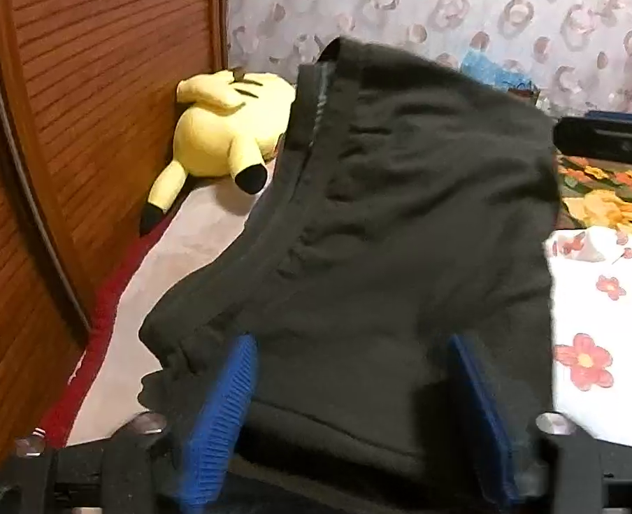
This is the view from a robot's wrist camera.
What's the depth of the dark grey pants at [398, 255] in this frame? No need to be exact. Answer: 0.15m.
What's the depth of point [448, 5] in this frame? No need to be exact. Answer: 1.58m.
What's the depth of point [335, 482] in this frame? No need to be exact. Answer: 0.11m.
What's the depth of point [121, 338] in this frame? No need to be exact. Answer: 0.52m.
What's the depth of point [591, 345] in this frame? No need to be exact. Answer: 0.28m.
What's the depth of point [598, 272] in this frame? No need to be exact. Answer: 0.33m.
